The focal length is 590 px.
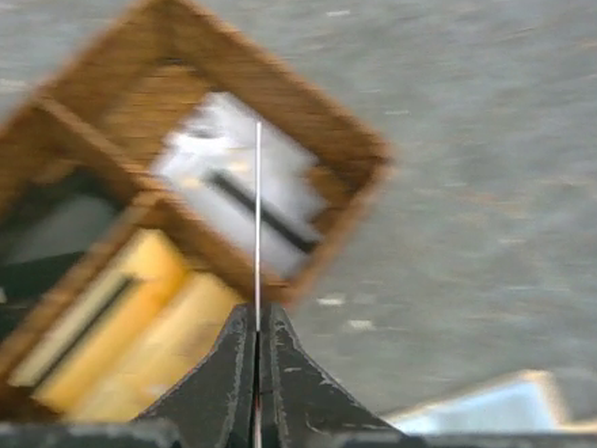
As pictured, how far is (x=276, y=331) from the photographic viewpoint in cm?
12.1

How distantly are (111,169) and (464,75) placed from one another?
0.926 ft

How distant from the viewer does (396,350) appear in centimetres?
38.8

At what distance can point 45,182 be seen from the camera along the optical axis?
38.4 centimetres

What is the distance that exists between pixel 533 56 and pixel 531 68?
0.012 metres

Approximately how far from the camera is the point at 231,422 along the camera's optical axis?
7.8 cm

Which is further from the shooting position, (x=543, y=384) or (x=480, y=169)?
(x=480, y=169)

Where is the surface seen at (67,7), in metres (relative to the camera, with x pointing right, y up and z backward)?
(-0.177, 0.165, -0.443)

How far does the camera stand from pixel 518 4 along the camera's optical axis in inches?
19.67

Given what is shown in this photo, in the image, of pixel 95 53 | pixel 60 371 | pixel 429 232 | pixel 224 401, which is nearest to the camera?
pixel 224 401

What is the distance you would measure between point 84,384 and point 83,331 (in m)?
0.035

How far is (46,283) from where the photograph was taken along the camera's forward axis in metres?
0.362

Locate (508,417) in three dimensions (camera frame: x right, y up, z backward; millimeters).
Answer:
(133, -124, -377)

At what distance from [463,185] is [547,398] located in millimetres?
156

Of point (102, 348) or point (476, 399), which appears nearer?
point (102, 348)

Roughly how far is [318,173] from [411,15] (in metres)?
0.164

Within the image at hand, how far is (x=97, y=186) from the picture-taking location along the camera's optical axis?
15.32 inches

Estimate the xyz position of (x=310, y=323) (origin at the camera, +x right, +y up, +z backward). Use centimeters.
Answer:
(0.7, -6.6, -38.6)

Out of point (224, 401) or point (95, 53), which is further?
point (95, 53)

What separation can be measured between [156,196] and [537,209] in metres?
0.278

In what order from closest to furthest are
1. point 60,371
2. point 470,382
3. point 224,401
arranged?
point 224,401, point 60,371, point 470,382

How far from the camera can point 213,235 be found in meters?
0.321

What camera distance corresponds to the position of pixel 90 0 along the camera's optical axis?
17.60 inches
